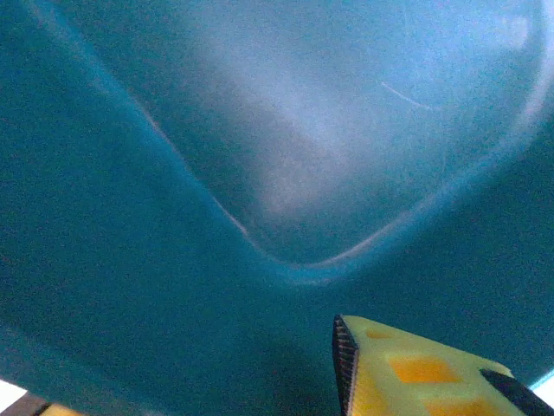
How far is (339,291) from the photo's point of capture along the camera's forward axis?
0.425 feet

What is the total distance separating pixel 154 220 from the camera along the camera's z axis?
8.4cm

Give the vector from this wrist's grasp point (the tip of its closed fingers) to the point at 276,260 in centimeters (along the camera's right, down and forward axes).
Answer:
(-0.1, -1.4, 3.7)

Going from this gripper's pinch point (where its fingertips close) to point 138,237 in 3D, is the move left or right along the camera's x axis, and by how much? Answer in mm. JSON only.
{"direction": "left", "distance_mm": 33}

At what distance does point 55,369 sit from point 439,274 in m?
0.124

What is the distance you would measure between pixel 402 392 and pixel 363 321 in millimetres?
29

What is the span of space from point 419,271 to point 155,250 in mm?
100

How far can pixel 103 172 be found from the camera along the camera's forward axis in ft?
0.248

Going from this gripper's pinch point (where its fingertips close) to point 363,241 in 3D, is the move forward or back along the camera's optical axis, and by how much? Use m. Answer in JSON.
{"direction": "forward", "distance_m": 0.047}

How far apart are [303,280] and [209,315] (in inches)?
2.08

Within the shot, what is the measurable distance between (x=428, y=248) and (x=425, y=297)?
0.071ft

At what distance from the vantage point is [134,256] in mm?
73

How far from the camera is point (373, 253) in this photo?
0.458 feet

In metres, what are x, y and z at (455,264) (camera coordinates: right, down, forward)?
(0.069, 0.022, 0.130)

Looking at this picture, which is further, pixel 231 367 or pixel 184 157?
pixel 184 157

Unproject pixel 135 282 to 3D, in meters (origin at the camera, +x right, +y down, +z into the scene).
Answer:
(-0.029, 0.016, 0.070)

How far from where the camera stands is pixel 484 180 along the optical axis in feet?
0.483

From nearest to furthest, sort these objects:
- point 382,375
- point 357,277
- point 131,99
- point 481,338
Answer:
point 382,375
point 131,99
point 481,338
point 357,277

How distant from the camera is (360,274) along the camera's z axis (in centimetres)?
13.4

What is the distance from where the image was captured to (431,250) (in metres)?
0.135

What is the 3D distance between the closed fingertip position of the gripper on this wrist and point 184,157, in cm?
5.8

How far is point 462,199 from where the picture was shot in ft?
0.478

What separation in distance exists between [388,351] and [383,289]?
0.063 meters

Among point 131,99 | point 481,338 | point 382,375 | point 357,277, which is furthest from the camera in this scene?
point 357,277

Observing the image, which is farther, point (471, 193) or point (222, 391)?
point (471, 193)

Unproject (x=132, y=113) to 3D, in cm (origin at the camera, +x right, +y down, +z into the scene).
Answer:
(-3.9, -2.5, 9.0)

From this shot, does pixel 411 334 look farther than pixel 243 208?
No
